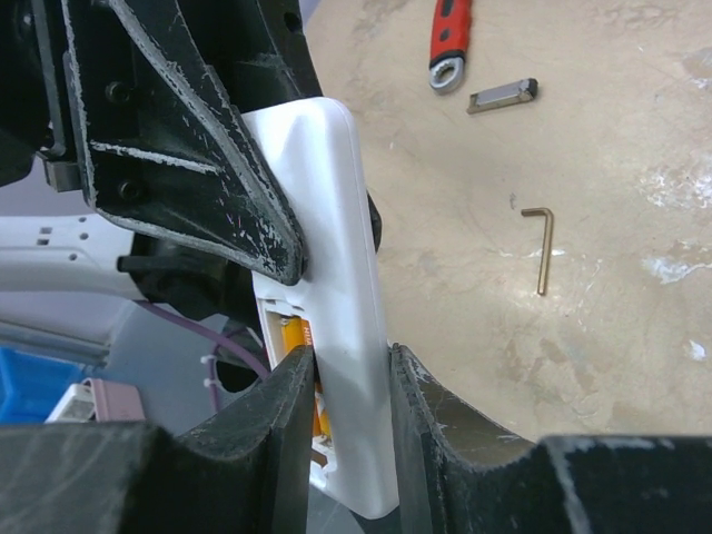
The orange batteries at 296,334 and the hex key at 546,251: which one is nearer to the camera?
The orange batteries
Estimate depth: the spot at 345,363. Report lengths in centimeters.
About 13.6 centimeters
The spot at 99,196 is less than 22 centimeters from camera, true? Answer yes or no.
Yes
Is the distance from the camera to the spot at 409,157 greater than the distance to the spot at 645,146? Answer yes or no.
Yes
So how far is the hex key at 546,251 from the orange batteries at 296,334, in centimeters?
About 22.3 centimeters
which one closer to camera, the spot at 454,339 or the spot at 536,416?
The spot at 536,416
